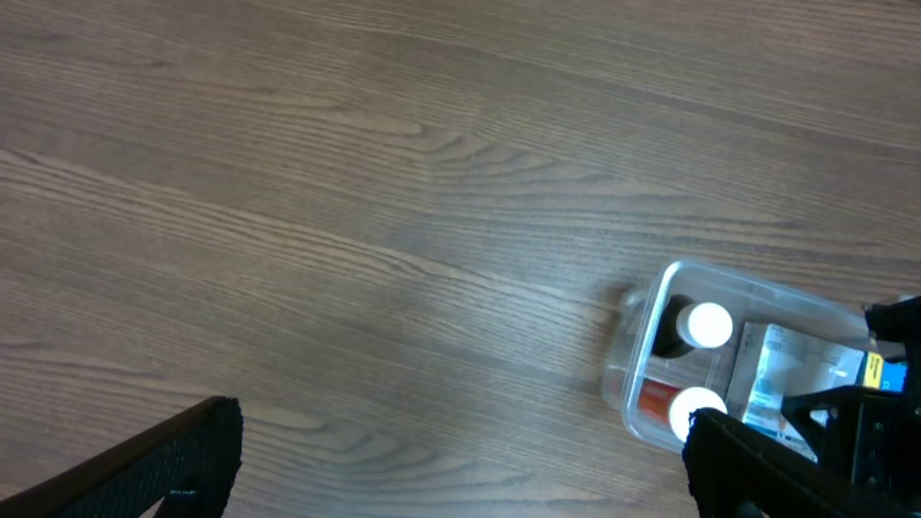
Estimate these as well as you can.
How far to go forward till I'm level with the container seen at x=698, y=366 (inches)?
That'd be 10.4 inches.
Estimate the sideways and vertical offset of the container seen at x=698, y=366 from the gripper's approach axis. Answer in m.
The alignment correction needed for the container seen at x=698, y=366 in the gripper frame is 0.212 metres right and 0.198 metres down.
